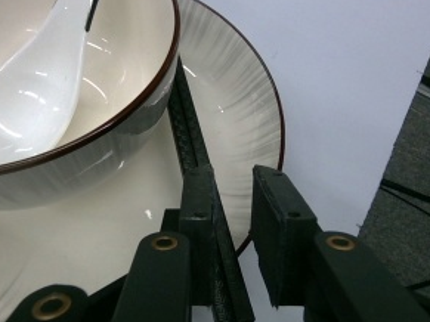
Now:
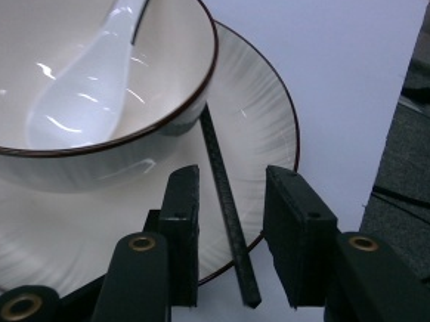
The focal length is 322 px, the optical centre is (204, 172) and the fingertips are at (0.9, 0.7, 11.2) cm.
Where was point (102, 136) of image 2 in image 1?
[52, 138]
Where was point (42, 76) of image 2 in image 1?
out of view
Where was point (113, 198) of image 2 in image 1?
[68, 208]
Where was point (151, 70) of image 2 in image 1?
[113, 57]
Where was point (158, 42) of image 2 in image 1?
[120, 20]
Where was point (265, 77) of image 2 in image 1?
[254, 70]
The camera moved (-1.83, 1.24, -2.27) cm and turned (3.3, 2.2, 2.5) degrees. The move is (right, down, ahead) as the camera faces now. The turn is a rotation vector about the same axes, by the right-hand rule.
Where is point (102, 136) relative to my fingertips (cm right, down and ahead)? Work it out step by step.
In image 1: (52, 138)
Lens distortion: small
With the camera's turn undone = (52, 138) rotated by (-3.3, -2.2, -2.5) degrees = (36, 163)
Parallax in x = 36 - 102 = -66 px
Pixels from centre = 36 - 204 = -168 px
Depth = (focal length * move right - pixels from centre * move ahead) / parallax = (322 * (-1.83) - (-168) * (-2.27)) / (-66) = (-589.26 - 381.36) / (-66) = -970.62 / (-66) = 14.7 cm
Right of the camera = (x - centre x) * depth / focal length = (102 - 204) * 14.7 / 322 = -4.7 cm
Down from the camera = (y - centre y) * depth / focal length = (136 - 172) * 14.7 / 322 = -1.6 cm
From the fingertips = (right, down, depth) - fingertips = (-4.7, -1.6, 14.7) - (0.9, 0.7, 11.2) = (-5.6, -2.3, 3.5) cm
Between the fingers? no
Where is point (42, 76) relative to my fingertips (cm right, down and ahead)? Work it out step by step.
In image 1: out of view, so can't triangulate
Depth: about 15.8 cm
Right of the camera = (x - centre x) * depth / focal length = (42 - 204) * 15.8 / 322 = -7.9 cm
Down from the camera = (y - centre y) * depth / focal length = (76 - 172) * 15.8 / 322 = -4.7 cm
From the fingertips = (right, down, depth) - fingertips = (-7.9, -4.7, 15.8) - (0.9, 0.7, 11.2) = (-8.8, -5.4, 4.6) cm
Between the fingers? no
